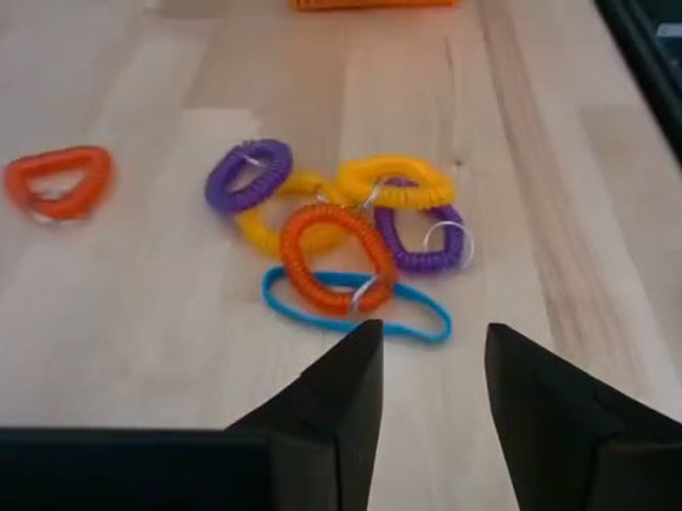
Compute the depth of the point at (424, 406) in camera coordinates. Close to 18.1 cm.
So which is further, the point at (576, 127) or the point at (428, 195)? I'd go with the point at (576, 127).
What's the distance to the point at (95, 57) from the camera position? Maybe 36.1 cm.
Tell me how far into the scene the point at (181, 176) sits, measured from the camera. 27.3 cm from the camera.
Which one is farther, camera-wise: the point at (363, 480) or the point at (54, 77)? I think the point at (54, 77).
